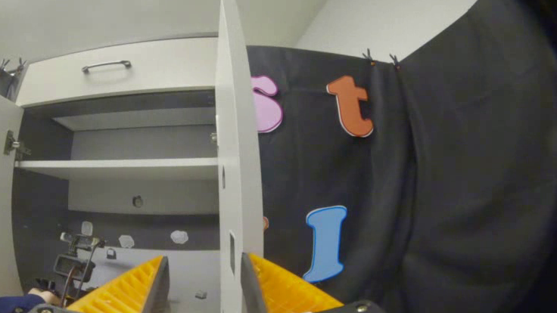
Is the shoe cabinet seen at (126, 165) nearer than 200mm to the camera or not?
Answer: No.
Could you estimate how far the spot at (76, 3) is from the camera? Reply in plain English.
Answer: Estimated at 859mm.
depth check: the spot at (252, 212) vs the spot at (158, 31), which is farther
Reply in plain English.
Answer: The farther one is the spot at (158, 31).
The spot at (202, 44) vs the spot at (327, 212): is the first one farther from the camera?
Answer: No.
